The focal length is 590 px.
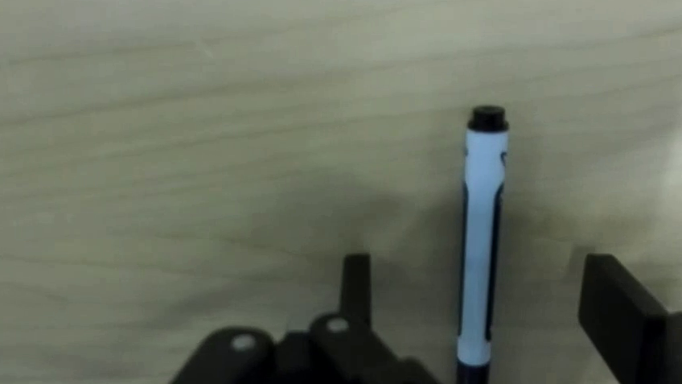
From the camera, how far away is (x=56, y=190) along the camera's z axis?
0.493ft

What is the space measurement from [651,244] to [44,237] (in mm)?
177

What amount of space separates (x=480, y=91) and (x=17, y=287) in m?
0.132

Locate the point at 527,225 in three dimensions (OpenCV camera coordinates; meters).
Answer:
(0.057, 0.010, 0.176)

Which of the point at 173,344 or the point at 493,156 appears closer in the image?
the point at 493,156

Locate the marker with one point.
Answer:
(479,259)

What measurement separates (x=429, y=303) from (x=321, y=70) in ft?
0.253

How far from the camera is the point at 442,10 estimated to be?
14.7cm

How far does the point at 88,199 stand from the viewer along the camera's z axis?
0.499 feet

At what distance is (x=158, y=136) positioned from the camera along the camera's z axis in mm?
149

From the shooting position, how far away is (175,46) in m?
0.142

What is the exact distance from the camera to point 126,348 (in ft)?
0.552

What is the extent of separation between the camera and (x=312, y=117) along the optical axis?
152 millimetres

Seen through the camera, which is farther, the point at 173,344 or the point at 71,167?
the point at 173,344

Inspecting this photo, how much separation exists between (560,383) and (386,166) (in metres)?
0.105

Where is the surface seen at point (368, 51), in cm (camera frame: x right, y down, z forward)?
(0.7, -3.5, 14.8)

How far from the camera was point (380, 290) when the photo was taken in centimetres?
17.4
